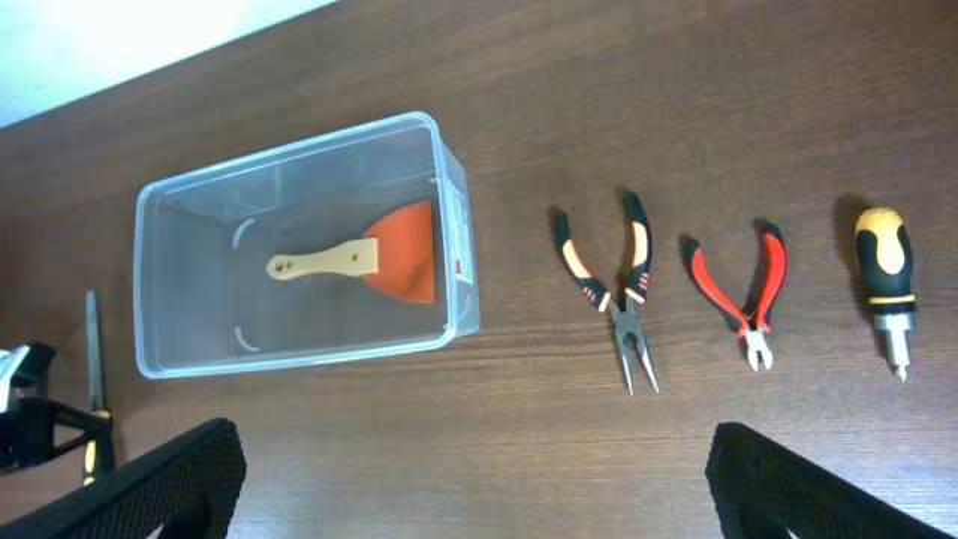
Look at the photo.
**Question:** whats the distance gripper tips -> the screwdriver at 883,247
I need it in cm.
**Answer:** 37.4

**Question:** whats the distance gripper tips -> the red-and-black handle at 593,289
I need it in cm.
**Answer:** 32.6

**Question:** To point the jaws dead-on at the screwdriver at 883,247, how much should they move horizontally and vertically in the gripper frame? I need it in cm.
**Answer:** right 28.2, down 5.4

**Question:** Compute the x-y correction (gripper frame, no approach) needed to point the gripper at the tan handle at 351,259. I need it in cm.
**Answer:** left 12.4, down 11.8

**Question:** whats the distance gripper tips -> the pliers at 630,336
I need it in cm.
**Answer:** 33.2

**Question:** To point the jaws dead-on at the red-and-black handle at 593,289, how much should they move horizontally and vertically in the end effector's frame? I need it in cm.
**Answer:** right 9.7, down 11.3

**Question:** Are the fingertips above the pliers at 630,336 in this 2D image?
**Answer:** no

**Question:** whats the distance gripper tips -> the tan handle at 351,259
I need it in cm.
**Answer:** 40.2

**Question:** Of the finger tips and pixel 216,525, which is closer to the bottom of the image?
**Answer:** pixel 216,525

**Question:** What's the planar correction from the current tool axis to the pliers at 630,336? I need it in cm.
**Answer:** right 12.7, down 14.6

